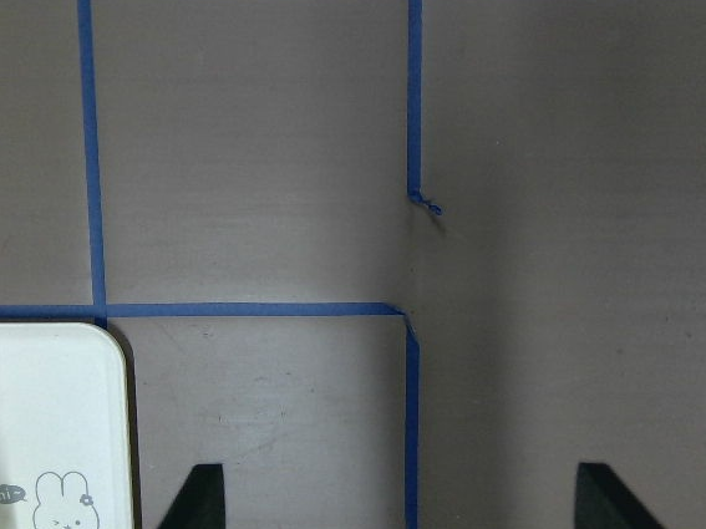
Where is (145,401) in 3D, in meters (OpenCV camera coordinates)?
(-0.162, 0.107, 0.451)

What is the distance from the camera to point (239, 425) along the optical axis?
45.2cm

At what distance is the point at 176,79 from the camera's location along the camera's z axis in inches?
16.74

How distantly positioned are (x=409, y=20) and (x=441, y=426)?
306mm

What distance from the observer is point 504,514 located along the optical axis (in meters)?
0.457

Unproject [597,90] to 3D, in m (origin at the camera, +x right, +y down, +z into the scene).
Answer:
(0.179, -0.128, 0.422)

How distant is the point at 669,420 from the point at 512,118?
264 millimetres

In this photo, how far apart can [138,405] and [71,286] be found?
0.342 feet

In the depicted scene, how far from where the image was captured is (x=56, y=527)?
462 mm

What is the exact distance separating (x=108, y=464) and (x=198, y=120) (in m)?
0.277

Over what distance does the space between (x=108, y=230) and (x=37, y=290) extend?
7.2cm

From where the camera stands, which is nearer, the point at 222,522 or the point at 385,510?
the point at 222,522

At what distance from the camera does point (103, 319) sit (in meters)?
0.445

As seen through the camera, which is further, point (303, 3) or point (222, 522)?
point (303, 3)

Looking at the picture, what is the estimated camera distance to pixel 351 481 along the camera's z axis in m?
0.456

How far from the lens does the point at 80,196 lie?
0.435 m

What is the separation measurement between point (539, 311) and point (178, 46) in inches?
13.10

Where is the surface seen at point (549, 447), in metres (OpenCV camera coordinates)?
(0.154, 0.144, 0.450)

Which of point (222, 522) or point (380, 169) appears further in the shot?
point (380, 169)

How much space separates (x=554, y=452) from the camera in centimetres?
45.1

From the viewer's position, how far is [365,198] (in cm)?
43.2
